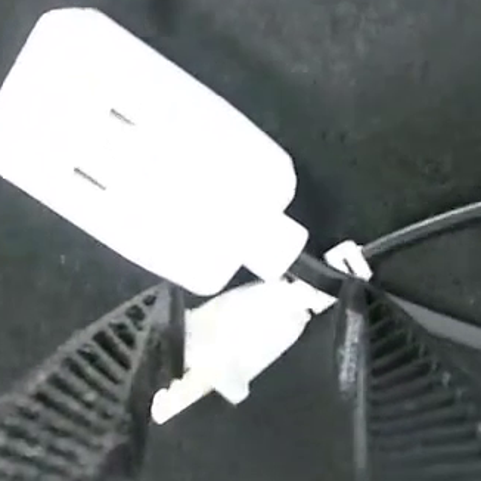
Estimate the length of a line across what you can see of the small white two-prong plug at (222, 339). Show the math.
Real size ≈ 1.8 cm
Edge pixels: (191, 310), (259, 373)
Size in the image = √((259 - 191)² + (373 - 310)²) = 93 px
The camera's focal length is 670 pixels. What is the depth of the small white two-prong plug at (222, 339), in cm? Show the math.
Depth = focal length · real size / size in the image = 670 · 1.8 / 93 = 13.0 cm
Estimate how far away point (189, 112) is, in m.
0.109
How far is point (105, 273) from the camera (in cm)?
13.7
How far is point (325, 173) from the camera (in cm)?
12.2
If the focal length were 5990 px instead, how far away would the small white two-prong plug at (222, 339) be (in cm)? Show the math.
Depth = focal length · real size / size in the image = 5990 · 1.8 / 93 = 115.9 cm
